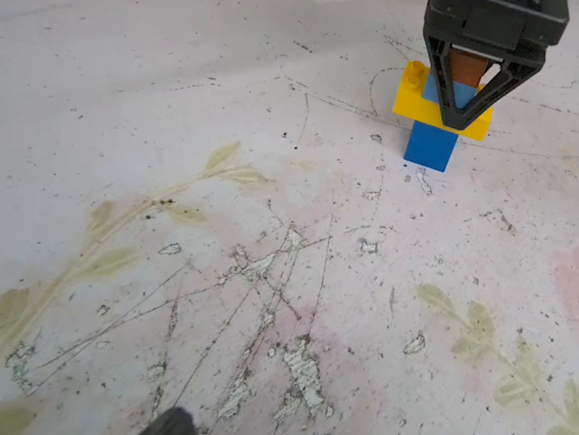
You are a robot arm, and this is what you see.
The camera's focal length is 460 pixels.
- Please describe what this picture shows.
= A dark gripper is positioned around a small stack of coloured toy bricks on a worn, pale surface decorated with faded leaves.
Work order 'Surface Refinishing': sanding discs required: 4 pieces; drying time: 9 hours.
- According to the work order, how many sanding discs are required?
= The work order requires 4 sanding discs.
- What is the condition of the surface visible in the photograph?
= Scratched, chipped and worn
- Can you tell how far the lego column at (430, 148) is from the camera, in meters? Roughly is fine. Leave out the unit.
= 0.31
- Please determine how far apart the spot at pixel (257, 196) and the lego column at (430, 148) are. [meters] Roughly is fine. Leave out the unit.
= 0.12
- What's the range from the camera to the spot at pixel (28, 149), in meters? Roughly is fine. Leave out the unit.
= 0.32
- Given the spot at pixel (192, 398) and the spot at pixel (63, 242), return the one farther from the camera.
= spot at pixel (63, 242)
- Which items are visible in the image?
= Toy bricks, a dark gripper, a leaf-patterned surface
